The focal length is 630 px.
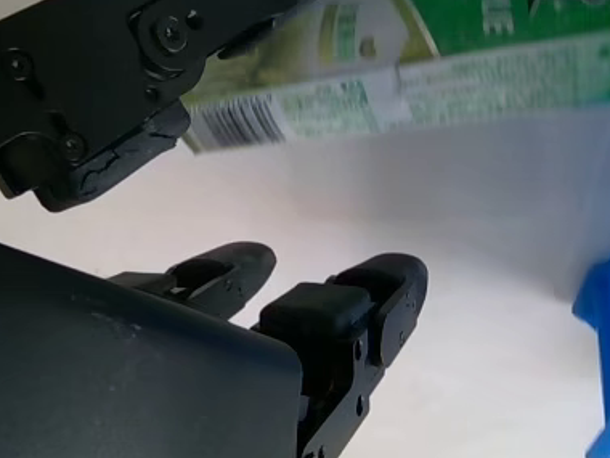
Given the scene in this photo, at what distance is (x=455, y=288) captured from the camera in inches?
12.43

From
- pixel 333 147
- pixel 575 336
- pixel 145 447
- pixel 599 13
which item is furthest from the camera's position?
pixel 575 336

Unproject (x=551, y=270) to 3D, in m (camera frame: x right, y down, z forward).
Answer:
(0.109, 0.018, 0.290)

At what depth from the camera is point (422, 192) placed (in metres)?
0.264

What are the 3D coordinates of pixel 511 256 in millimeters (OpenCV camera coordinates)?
(91, 12, 287)

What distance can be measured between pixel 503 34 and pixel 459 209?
0.112 metres

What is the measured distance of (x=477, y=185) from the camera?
0.255 meters

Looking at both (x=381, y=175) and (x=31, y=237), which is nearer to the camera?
(x=381, y=175)

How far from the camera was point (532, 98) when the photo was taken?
0.172 metres

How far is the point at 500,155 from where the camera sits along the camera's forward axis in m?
0.240

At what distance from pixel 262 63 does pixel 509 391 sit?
288 millimetres

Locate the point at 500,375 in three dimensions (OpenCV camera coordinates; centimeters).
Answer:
(11.2, 8.4, 37.9)

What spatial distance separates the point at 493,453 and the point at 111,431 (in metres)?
0.459

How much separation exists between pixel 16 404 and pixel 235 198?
0.230 m

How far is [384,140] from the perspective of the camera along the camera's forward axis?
0.243 m

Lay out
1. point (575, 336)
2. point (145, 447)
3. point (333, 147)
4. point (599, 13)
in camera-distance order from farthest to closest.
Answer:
point (575, 336), point (333, 147), point (599, 13), point (145, 447)

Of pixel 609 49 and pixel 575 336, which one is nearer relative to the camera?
pixel 609 49

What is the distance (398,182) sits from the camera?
0.261m

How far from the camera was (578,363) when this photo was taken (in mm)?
349

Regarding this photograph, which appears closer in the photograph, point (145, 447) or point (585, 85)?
point (145, 447)

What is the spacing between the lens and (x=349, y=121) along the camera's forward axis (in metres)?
0.187

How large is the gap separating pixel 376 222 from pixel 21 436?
0.233 m

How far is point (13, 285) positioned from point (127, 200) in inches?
9.91
